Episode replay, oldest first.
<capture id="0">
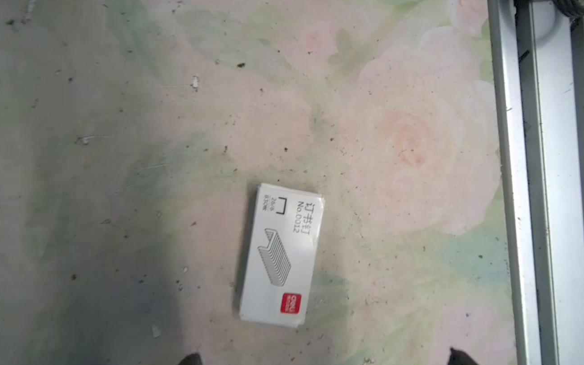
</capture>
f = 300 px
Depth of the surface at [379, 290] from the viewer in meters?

0.151

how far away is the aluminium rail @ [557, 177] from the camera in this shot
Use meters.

0.147

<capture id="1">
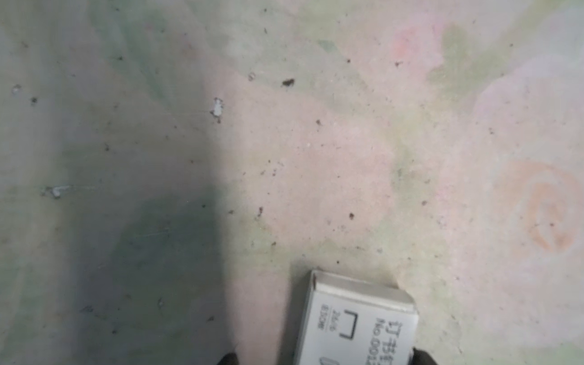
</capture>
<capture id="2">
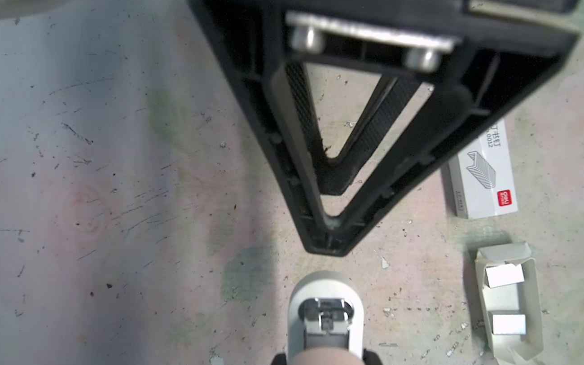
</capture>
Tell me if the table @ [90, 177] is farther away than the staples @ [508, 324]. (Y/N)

Y

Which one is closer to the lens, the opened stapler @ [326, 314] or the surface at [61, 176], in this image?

opened stapler @ [326, 314]

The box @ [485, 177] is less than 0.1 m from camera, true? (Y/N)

N

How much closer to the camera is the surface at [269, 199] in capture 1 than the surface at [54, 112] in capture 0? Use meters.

0.058

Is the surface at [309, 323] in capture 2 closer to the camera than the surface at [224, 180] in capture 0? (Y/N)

Y

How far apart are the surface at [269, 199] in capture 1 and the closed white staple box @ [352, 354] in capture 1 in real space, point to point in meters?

0.048

